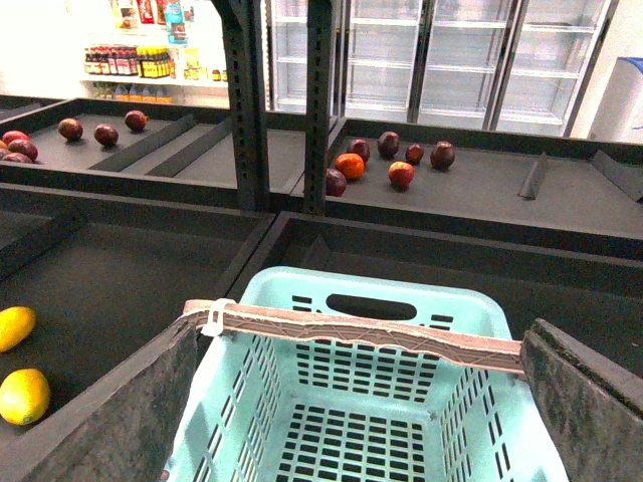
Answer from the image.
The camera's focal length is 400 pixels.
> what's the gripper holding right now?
the basket's pinkish handle
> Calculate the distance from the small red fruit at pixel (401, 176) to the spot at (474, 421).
About 86.0 centimetres
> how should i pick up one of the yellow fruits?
grip it gently around the middle so it doesn't bruise.
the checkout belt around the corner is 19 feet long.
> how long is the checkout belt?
the checkout belt is 19 feet long.
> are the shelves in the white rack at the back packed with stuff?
no, the shelves in the white rack look empty.
